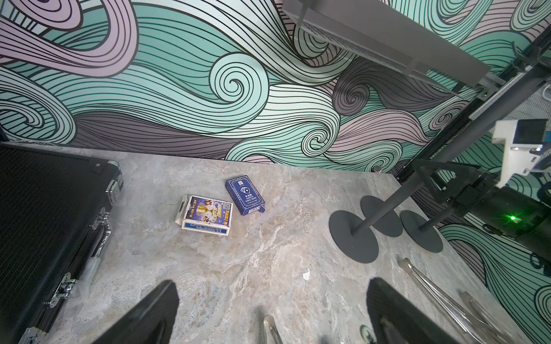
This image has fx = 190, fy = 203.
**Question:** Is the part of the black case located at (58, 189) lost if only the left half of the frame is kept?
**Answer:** No.

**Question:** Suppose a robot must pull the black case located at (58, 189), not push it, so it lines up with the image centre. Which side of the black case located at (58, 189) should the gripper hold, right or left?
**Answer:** Right.

